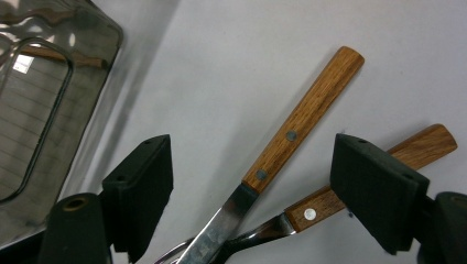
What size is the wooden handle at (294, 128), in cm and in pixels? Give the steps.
Physical size ≈ 9.6 cm
Endpoints: (250, 186), (355, 50)
Size in the image = sqrt((355 - 250)^2 + (186 - 50)^2) = 172 px
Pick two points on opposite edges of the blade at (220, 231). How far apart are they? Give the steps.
Physical size ≈ 1.4 cm
Endpoints: (209, 222), (228, 237)
Size in the image = sqrt((228 - 209)^2 + (237 - 222)^2) = 24 px
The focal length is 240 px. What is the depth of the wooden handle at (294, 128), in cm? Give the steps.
Depth = focal length * physical size / size in the image = 240 * 9.6 / 172 = 13.4 cm
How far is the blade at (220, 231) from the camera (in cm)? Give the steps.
Depth = focal length * physical size / size in the image = 240 * 1.4 / 24 = 14.0 cm
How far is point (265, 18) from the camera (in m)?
0.151
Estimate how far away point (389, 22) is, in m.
0.141
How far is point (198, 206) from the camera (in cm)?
15.0
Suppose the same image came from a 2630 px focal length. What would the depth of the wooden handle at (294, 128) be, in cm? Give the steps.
Depth = focal length * physical size / size in the image = 2630 * 9.6 / 172 = 146.8 cm
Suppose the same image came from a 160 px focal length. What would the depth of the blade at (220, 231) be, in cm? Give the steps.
Depth = focal length * physical size / size in the image = 160 * 1.4 / 24 = 9.3 cm
